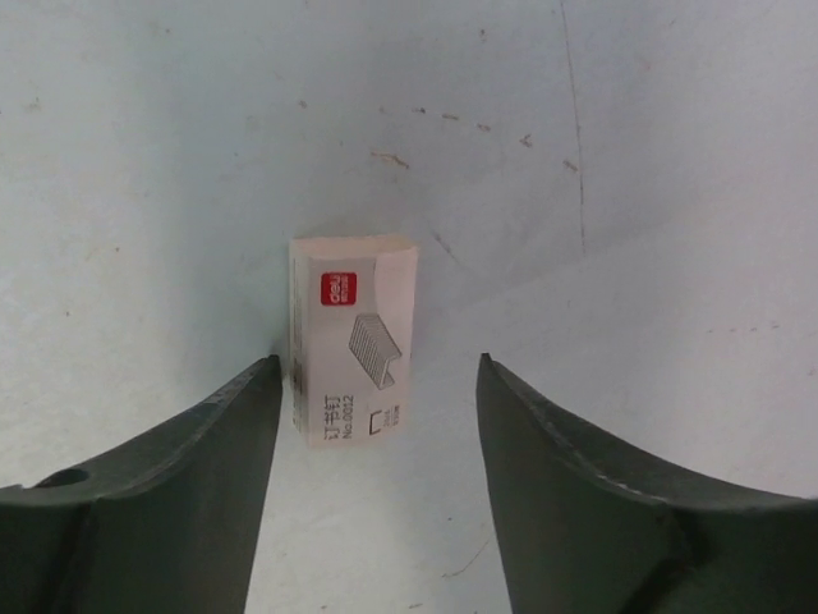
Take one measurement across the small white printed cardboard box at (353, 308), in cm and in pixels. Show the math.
Actual span: about 5.5 cm
Edges: (353, 237), (353, 441)
Apparent span = 441 - 237 = 204 px
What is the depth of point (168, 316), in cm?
13.5
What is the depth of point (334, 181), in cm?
13.9
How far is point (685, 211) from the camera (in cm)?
19.7
